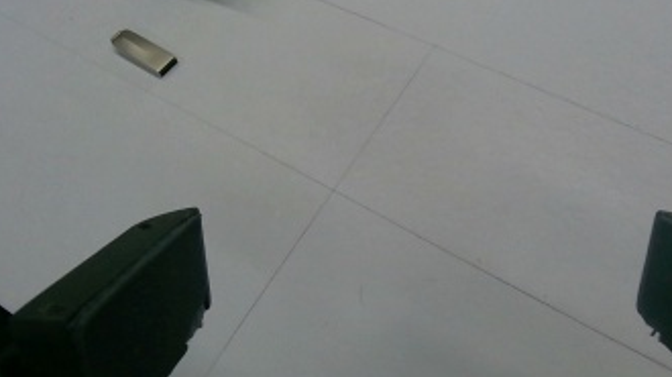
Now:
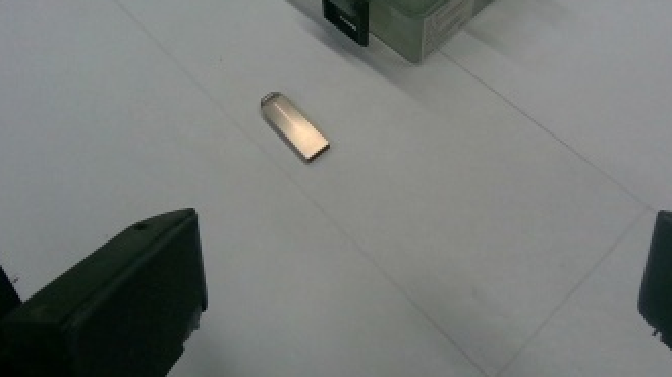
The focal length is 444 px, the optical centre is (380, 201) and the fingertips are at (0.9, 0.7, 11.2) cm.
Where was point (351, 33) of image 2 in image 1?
out of view
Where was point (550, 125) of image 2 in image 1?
[353, 7]
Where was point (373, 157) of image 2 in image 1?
[215, 61]
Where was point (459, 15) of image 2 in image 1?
out of view
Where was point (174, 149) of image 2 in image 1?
[39, 94]
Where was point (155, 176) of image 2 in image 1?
[26, 117]
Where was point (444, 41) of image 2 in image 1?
out of view
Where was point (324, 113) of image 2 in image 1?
[168, 37]
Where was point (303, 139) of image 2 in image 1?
[152, 59]
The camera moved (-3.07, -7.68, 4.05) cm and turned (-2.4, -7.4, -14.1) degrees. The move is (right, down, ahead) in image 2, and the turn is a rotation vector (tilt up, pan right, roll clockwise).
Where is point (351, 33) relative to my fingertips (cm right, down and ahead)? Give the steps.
Same point in image 1: out of view, so can't triangulate
Depth by eye: about 20.3 cm
Right of the camera = (x - centre x) * depth / focal length = (351 - 380) * 20.3 / 444 = -1.3 cm
Down from the camera = (y - centre y) * depth / focal length = (33 - 201) * 20.3 / 444 = -7.7 cm
From the fingertips = (right, down, depth) - fingertips = (-1.3, -7.7, 20.3) - (0.9, 0.7, 11.2) = (-2.2, -8.4, 9.1) cm
Between the fingers? no
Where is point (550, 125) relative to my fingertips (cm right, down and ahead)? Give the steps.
Same point in image 1: (353, 7)
Lens distortion: small
With the camera's turn undone = (353, 7) rotated by (2.4, 7.4, 14.1) degrees = (462, -11)
Parallax in y = -11 - 125 = -136 px
Pixels from centre = -11 - 201 = -212 px
Depth = (focal length * move down - pixels from centre * move ahead) / parallax = (444 * (-7.68) - (-212) * 4.05) / (-136) = (-3409.92 - (-858.6)) / (-136) = -2551.32 / (-136) = 18.8 cm
Right of the camera = (x - centre x) * depth / focal length = (550 - 380) * 18.8 / 444 = 7.2 cm
Down from the camera = (y - centre y) * depth / focal length = (125 - 201) * 18.8 / 444 = -3.2 cm
From the fingertips = (right, down, depth) - fingertips = (7.2, -3.2, 18.8) - (0.9, 0.7, 11.2) = (6.3, -3.9, 7.6) cm
Between the fingers? no
